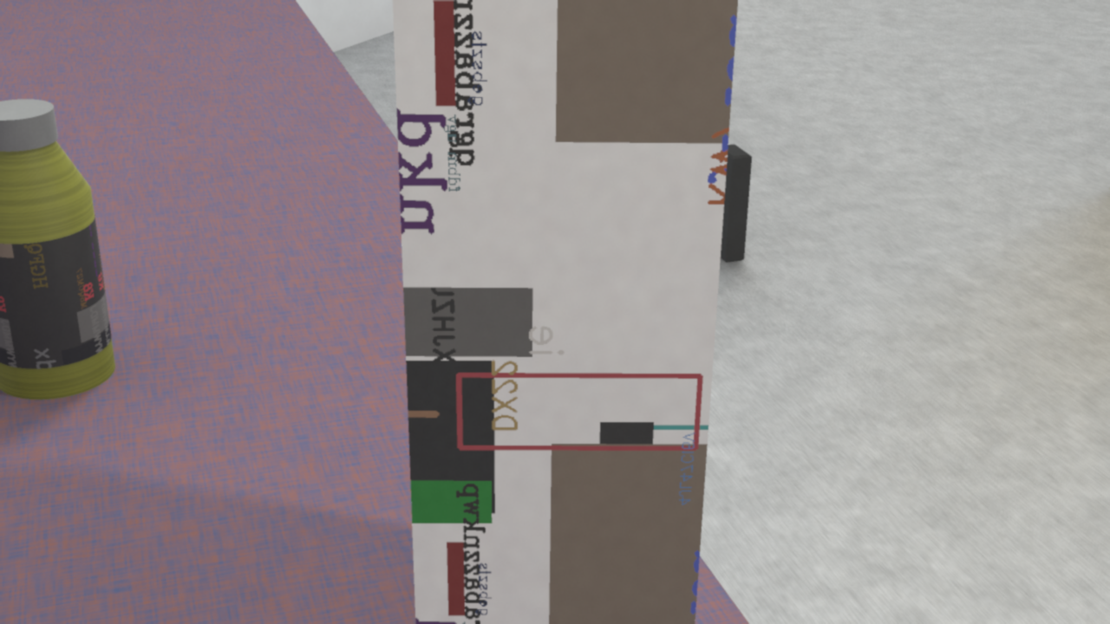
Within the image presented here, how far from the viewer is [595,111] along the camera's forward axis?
22.6 centimetres

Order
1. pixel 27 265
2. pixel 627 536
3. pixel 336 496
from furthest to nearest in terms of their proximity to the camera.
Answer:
pixel 27 265 > pixel 336 496 > pixel 627 536

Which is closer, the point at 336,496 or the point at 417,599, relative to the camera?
the point at 417,599

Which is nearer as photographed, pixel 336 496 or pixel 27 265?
pixel 336 496

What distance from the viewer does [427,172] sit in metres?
0.23

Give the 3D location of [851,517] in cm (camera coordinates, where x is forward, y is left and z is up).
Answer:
(182.5, -39.5, -27.4)

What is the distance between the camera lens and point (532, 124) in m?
0.23

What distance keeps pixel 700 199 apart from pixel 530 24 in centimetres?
4.1

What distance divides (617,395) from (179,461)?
338 mm

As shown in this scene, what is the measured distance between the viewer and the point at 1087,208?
290.9cm

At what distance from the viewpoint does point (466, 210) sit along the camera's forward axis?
233 millimetres

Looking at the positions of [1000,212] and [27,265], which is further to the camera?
[1000,212]

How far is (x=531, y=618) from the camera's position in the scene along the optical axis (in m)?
0.27

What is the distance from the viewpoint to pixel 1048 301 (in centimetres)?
247.1

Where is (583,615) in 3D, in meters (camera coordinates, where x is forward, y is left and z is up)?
(0.269, -0.006, -0.060)

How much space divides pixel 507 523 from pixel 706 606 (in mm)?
220

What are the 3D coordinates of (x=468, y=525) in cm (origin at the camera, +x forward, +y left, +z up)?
(26.0, 1.6, -4.1)

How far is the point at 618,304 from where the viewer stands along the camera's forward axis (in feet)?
0.79

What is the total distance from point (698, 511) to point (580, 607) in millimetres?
31

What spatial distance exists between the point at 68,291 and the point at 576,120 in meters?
0.41

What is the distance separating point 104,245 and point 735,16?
59.3 cm

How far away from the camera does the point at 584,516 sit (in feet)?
0.85

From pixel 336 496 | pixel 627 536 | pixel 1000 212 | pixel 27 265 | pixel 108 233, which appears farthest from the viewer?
pixel 1000 212
